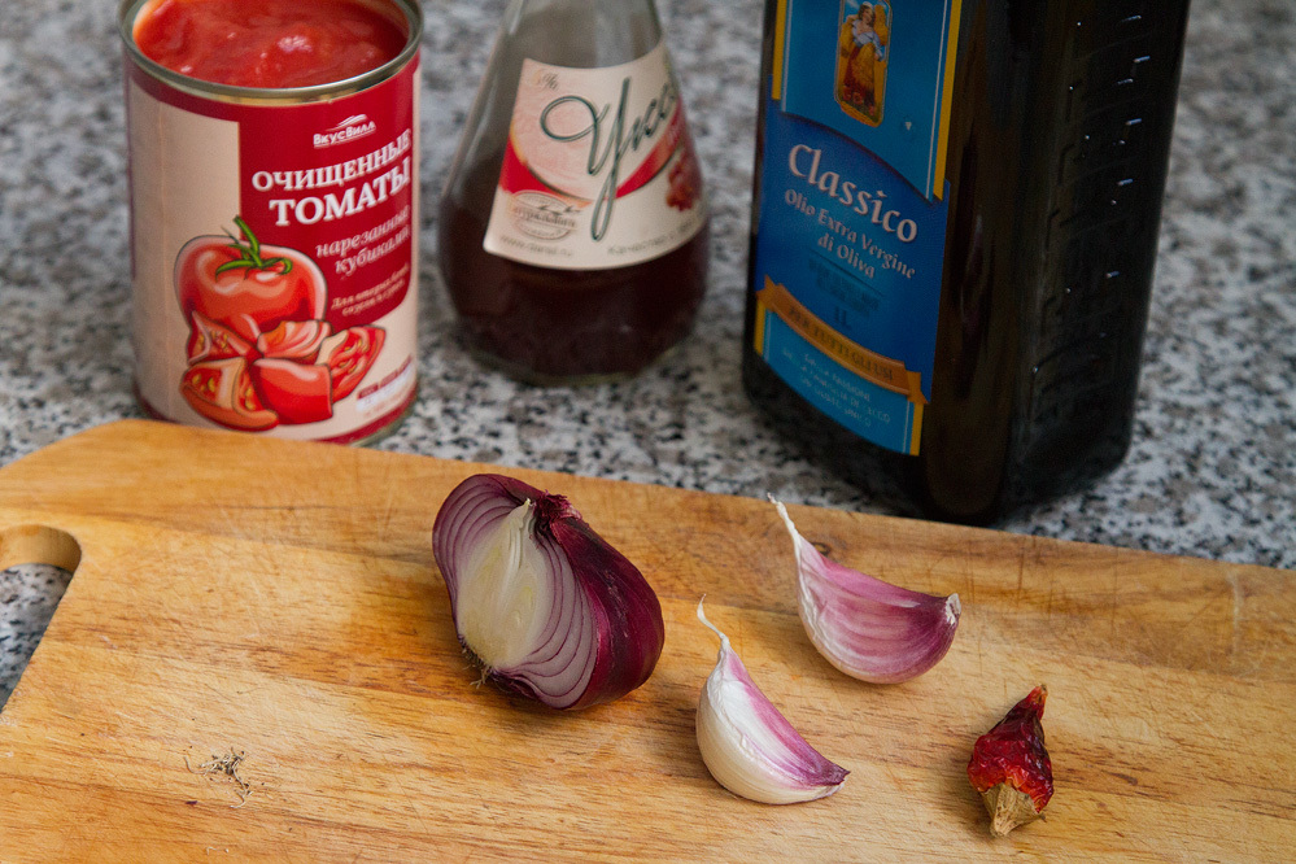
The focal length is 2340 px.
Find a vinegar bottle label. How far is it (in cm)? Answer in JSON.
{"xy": [597, 168], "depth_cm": 61.2}
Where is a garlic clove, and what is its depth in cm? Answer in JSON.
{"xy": [756, 740], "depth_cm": 52.1}
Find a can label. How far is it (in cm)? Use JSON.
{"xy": [275, 256], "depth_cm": 58.2}
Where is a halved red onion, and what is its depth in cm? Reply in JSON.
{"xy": [544, 596], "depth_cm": 53.7}
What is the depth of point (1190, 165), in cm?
76.7
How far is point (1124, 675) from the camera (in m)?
0.554
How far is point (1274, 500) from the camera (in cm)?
63.8
